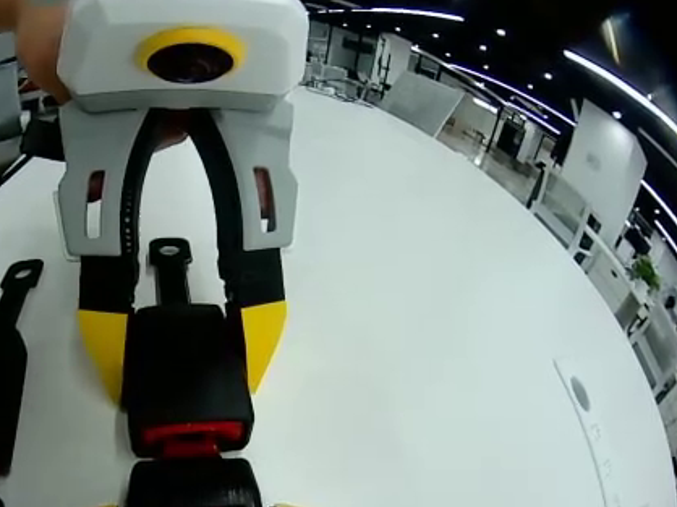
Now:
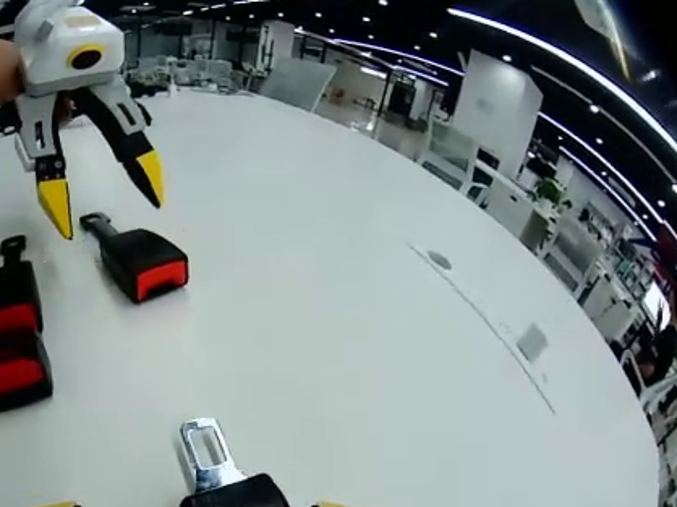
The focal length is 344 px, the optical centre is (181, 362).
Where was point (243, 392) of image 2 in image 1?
out of view
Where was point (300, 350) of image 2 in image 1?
out of view
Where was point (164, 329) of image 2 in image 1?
hidden
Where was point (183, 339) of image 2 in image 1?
out of view
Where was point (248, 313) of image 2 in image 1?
[354, 478]
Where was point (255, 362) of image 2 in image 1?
out of view
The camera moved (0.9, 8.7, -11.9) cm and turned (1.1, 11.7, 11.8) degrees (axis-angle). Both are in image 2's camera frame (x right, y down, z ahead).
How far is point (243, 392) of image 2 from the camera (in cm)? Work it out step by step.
Same point in image 1: out of view, so can't triangulate
Estimated depth ≈ 23.1 cm
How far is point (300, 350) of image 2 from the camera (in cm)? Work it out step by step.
Same point in image 1: out of view, so can't triangulate
Estimated depth ≈ 26.1 cm
